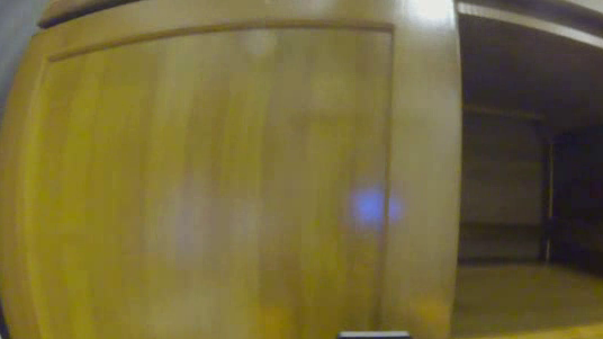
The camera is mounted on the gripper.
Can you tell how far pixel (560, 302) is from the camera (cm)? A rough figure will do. ~23 centimetres
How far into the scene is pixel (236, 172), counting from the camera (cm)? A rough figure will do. ~17 centimetres
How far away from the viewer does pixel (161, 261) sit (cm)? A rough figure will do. ~17 centimetres
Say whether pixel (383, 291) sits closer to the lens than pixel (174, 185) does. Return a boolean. true
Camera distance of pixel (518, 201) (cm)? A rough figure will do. ~49 centimetres
